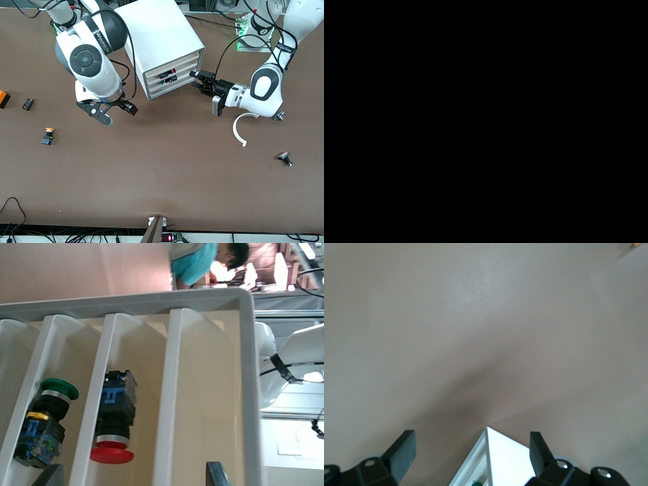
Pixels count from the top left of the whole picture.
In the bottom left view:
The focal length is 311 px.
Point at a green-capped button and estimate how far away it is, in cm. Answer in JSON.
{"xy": [45, 422], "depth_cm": 27.0}
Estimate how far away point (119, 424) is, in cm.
26.4
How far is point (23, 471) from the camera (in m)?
0.27
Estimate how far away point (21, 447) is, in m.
0.26
